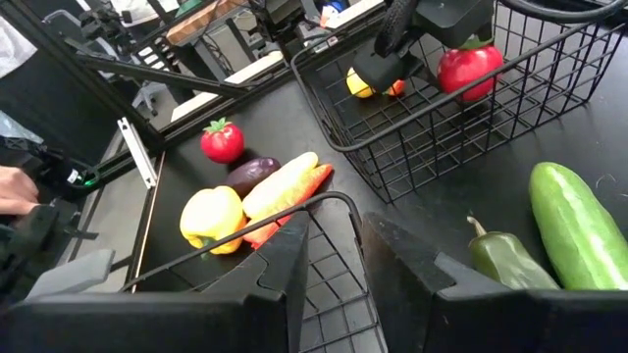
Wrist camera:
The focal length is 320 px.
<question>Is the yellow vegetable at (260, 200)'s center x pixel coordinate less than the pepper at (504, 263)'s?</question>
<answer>Yes</answer>
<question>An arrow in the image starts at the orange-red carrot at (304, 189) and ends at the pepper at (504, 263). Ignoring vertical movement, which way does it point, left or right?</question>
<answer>Right</answer>
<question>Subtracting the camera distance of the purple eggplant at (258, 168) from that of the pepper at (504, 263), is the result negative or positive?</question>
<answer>Negative</answer>
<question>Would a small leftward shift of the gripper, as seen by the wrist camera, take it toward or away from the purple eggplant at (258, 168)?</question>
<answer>Toward</answer>
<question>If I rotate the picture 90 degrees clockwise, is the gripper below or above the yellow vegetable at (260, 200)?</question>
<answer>Below</answer>
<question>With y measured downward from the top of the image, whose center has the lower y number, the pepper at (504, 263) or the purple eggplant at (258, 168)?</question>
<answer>The purple eggplant</answer>
